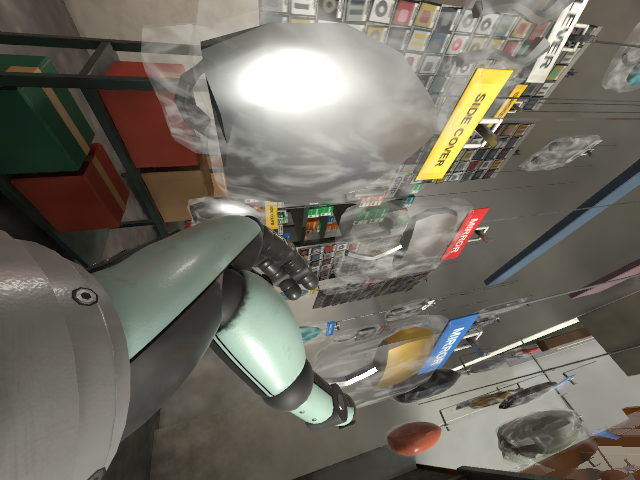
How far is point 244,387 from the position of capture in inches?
96.88

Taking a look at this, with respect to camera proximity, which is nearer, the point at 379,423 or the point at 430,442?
the point at 430,442

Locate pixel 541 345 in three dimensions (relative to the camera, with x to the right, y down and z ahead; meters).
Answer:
(0.951, 0.453, 1.094)

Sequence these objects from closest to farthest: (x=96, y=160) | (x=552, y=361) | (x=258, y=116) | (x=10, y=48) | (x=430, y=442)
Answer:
(x=258, y=116), (x=430, y=442), (x=96, y=160), (x=10, y=48), (x=552, y=361)

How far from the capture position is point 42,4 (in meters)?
1.436

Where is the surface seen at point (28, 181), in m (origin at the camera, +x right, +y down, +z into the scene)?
(-1.110, -0.223, 0.971)

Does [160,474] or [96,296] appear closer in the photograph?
[96,296]

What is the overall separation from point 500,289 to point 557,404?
2.406 meters

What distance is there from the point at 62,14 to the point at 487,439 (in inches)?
186.21

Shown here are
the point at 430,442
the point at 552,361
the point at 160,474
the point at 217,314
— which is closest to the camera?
the point at 217,314

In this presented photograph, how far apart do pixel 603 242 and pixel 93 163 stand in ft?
7.098

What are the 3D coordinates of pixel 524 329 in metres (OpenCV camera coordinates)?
(1.139, 0.499, 1.421)

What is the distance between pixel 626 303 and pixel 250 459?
257.3 cm

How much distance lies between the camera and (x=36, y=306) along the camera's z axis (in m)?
0.036

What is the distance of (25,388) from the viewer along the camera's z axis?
0.103 ft

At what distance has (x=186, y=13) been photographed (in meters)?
1.813

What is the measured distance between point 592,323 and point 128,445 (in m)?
2.743

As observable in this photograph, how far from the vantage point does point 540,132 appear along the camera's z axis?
122.8cm

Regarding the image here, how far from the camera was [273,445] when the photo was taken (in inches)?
84.50

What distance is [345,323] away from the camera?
117.62 inches

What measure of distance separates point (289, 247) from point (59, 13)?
2.542m

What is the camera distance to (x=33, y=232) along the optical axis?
118.2 cm

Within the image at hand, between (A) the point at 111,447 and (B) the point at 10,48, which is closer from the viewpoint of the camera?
(A) the point at 111,447
